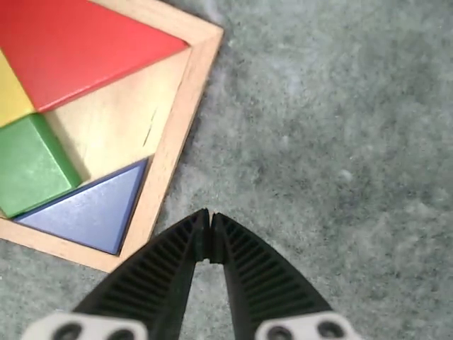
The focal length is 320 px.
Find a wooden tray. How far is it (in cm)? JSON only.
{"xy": [150, 105], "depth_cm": 14.6}
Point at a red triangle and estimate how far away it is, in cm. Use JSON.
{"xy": [65, 47], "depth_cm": 13.2}
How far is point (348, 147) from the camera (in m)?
0.155
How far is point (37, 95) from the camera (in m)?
0.135
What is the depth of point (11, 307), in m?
0.167
